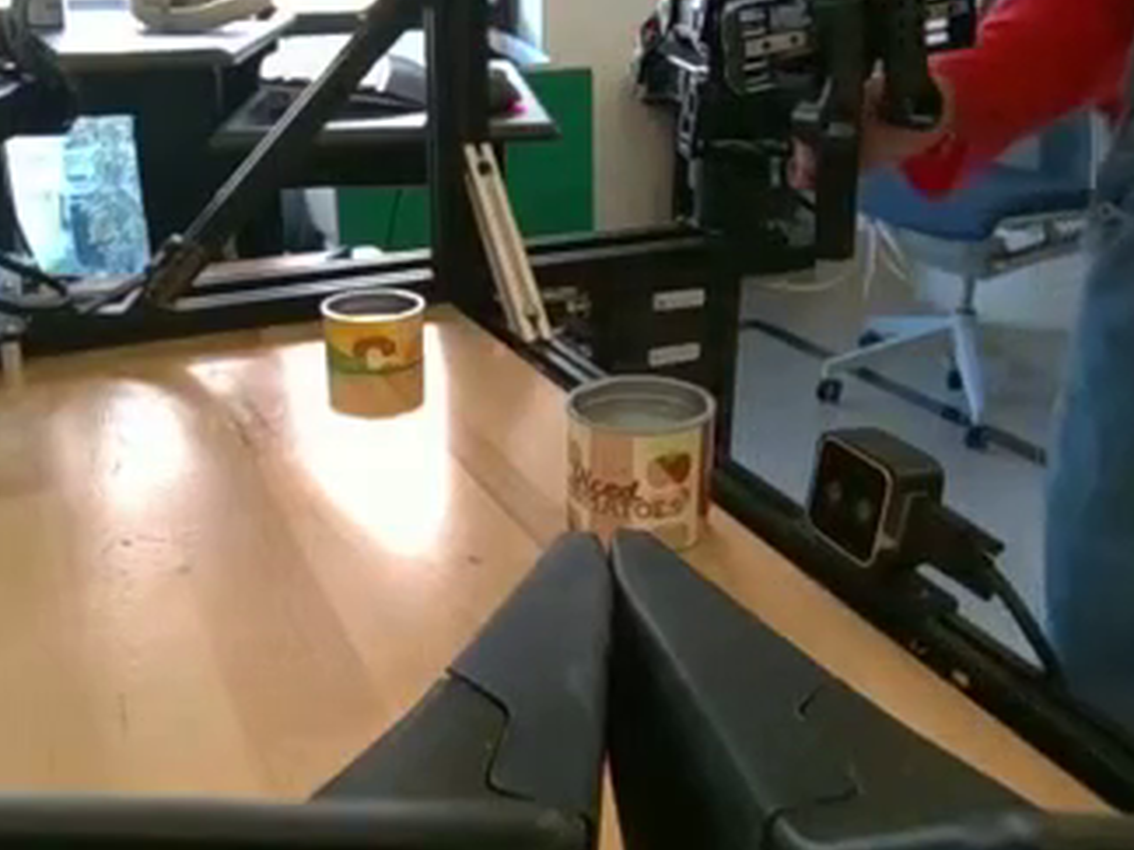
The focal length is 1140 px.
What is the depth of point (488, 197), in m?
0.787
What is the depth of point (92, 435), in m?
0.614
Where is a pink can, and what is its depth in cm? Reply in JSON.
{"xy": [638, 418], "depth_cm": 48.4}
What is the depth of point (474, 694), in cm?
7.1
